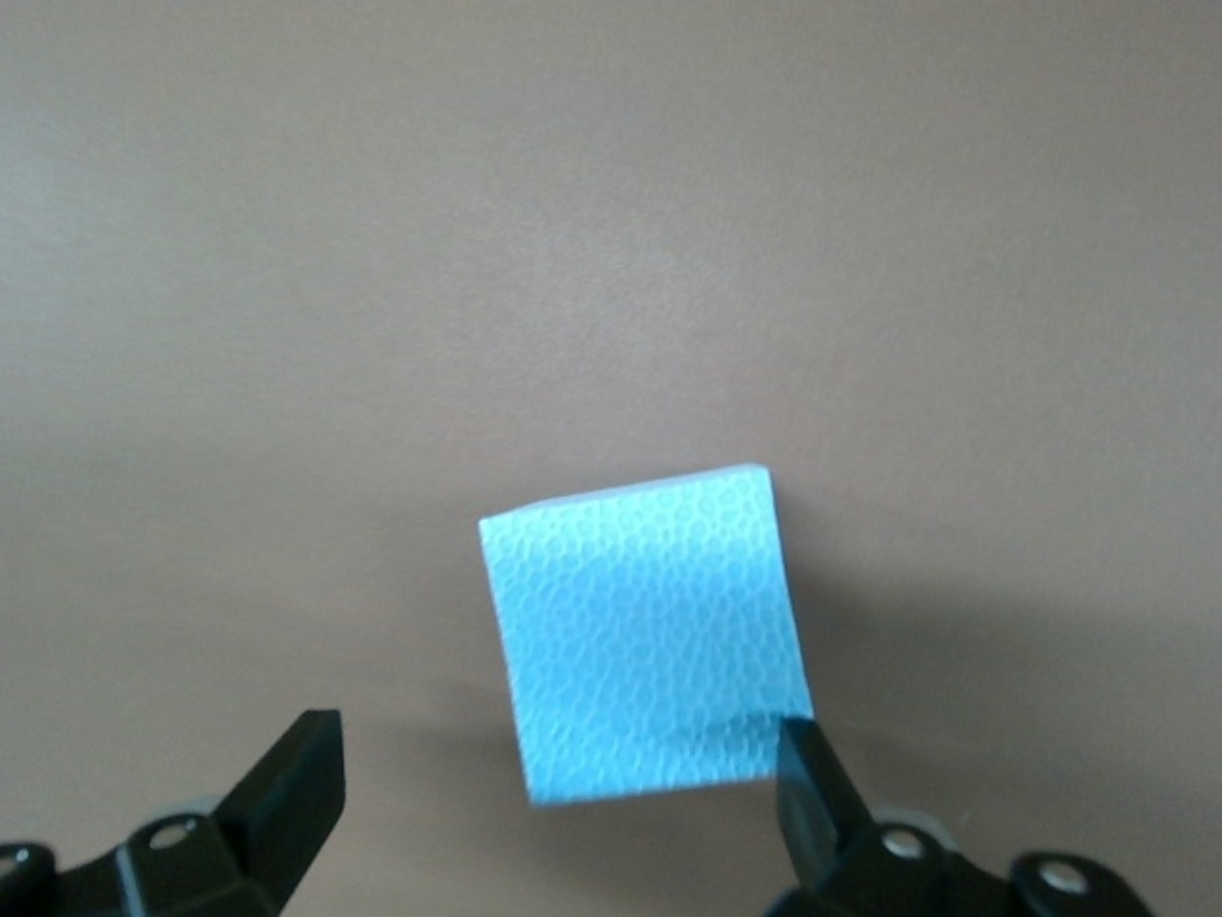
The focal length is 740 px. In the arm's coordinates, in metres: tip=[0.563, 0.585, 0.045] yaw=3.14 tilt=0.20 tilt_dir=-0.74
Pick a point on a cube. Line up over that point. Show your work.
Cube: at (650, 640)
Going straight down, the gripper lands at: (571, 723)
Error right in the image ≈ 0.018 m
Error up in the image ≈ 0.019 m
Image right, in the arm's axes = (cos(yaw), sin(yaw)) = (cos(3.14), sin(3.14)) = (-1.000, 0.002)
Image up, in the arm's axes = (-sin(yaw), cos(yaw)) = (-0.002, -1.000)
Move = error right × image right + error up × image up = 0.018 × (-1.000, 0.002) + 0.019 × (-0.002, -1.000) = (-0.018, -0.019) m
New position = tip + move = (0.563, 0.585) + (-0.018, -0.019) = (0.545, 0.566) m
Distance to move = √((-0.018)² + (-0.019)²) = 0.026 m
Lined up already (within 0.02 m)? 0.026 ≥ 0.02, so no
